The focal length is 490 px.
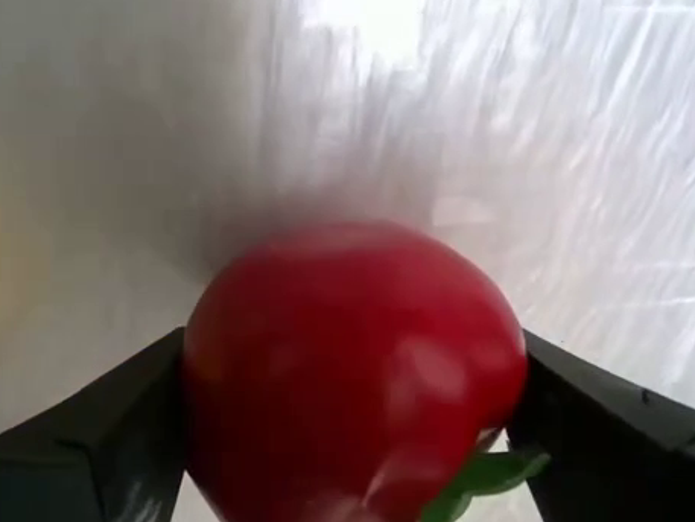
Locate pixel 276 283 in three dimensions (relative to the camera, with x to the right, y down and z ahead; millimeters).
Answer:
(-11, 4, 78)

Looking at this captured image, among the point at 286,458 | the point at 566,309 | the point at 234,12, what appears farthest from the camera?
the point at 566,309

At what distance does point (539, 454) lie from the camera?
86 mm

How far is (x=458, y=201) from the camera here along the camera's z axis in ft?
0.391

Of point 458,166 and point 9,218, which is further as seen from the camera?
point 458,166

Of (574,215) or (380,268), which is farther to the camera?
(574,215)

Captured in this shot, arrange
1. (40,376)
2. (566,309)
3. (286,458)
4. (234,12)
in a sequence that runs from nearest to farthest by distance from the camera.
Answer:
(286,458) → (234,12) → (40,376) → (566,309)

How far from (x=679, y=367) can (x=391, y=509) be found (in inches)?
5.29

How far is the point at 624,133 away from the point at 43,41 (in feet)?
0.411

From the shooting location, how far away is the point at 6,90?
0.281ft

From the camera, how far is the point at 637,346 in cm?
15.6

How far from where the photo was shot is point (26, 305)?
0.104 m

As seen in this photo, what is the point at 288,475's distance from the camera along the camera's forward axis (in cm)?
7.0

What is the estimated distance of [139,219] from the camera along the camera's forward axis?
0.102 m

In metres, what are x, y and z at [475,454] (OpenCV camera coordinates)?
(0.020, 0.031, 0.080)

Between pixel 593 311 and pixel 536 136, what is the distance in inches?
2.25

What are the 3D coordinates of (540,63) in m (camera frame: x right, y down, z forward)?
(0.040, -0.042, 0.110)

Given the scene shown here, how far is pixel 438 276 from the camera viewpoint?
8.3 centimetres

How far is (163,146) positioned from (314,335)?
53 mm

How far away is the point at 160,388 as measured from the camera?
0.252ft

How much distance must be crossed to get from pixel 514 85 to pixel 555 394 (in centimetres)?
6.5

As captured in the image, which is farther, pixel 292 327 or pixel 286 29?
pixel 286 29
